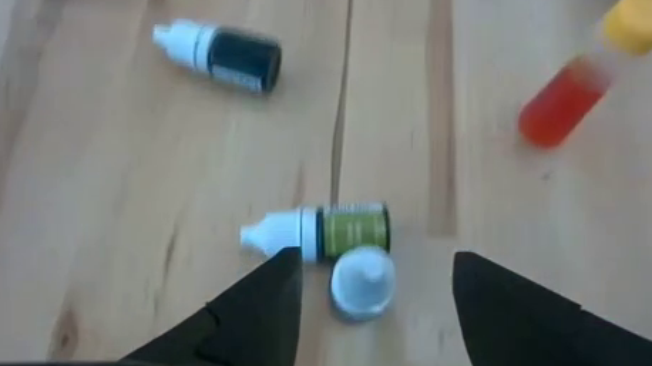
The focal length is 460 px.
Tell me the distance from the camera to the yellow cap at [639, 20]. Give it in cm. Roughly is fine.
12
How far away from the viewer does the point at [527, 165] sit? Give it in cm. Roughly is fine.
17
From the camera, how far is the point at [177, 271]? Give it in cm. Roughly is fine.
15
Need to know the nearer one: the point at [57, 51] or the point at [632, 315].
point at [632, 315]
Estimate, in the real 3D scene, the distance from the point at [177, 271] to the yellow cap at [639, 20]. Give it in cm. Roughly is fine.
16
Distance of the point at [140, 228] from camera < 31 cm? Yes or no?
yes
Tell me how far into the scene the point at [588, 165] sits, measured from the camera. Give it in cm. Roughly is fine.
17
